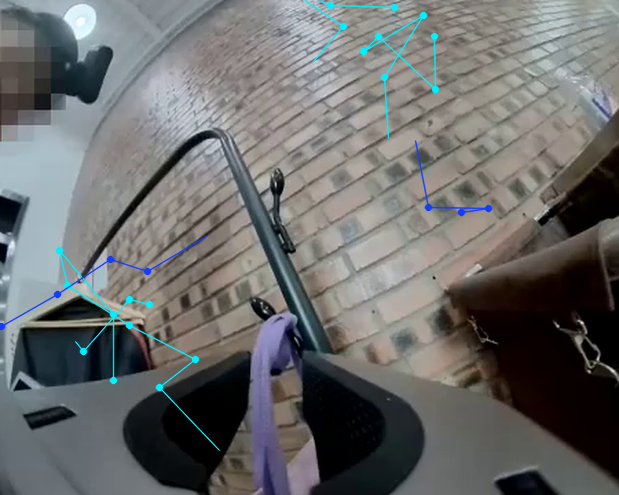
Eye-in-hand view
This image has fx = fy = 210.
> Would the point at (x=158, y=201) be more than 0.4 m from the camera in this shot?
yes
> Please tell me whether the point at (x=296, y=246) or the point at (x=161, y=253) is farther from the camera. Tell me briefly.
the point at (x=161, y=253)
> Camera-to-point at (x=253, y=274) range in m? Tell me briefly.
About 0.513 m.
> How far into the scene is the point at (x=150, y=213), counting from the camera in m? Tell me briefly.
Around 0.750 m.
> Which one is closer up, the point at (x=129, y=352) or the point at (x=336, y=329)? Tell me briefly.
The nearer one is the point at (x=336, y=329).
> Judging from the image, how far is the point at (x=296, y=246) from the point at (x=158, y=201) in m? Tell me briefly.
About 0.695 m.
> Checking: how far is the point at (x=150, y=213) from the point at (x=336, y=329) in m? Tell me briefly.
Best guess: 0.881 m.
